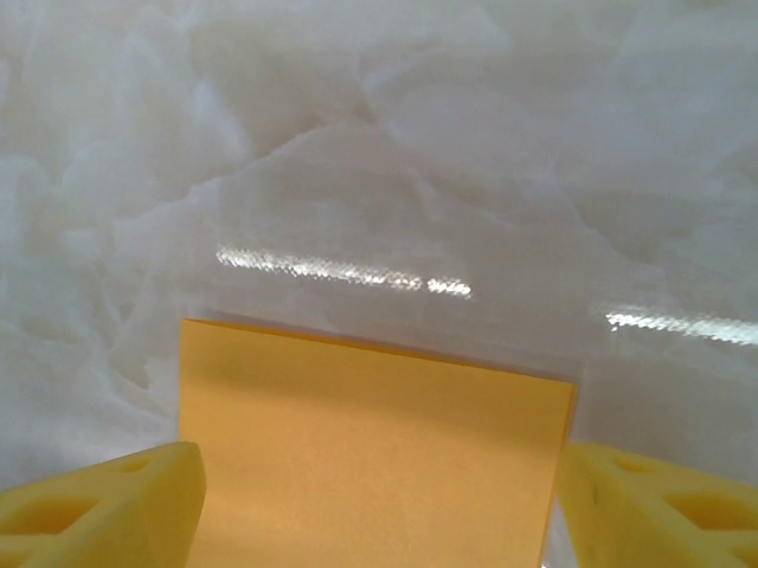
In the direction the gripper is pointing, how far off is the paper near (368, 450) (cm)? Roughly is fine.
2
